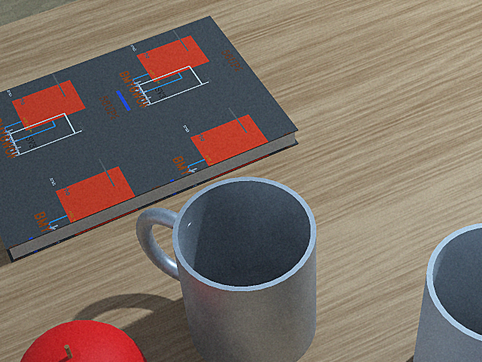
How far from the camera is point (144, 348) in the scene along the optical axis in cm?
57.1

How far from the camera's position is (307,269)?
1.649 feet

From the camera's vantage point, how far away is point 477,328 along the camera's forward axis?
0.558m

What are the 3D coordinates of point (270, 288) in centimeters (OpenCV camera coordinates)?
(1.6, 5.7, 48.7)

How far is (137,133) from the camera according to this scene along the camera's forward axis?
0.672 metres

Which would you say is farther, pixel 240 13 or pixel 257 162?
pixel 240 13

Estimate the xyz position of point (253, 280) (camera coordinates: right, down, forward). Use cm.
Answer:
(0.8, 6.4, 59.5)

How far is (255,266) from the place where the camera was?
59.8 cm

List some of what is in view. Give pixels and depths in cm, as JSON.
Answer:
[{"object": "mug", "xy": [242, 253], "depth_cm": 58.7}]

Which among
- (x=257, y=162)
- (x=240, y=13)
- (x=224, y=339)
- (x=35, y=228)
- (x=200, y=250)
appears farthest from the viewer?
(x=240, y=13)

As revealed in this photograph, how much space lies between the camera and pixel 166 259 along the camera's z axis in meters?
0.577

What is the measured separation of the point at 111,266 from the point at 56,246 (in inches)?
1.70

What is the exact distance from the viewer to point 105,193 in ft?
2.087

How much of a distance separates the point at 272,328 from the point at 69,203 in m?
0.190

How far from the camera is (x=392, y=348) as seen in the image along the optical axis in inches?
22.06

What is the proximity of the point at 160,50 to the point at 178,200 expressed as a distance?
0.144 meters

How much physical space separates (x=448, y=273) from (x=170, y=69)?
302mm

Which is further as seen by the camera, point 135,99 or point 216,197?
point 135,99
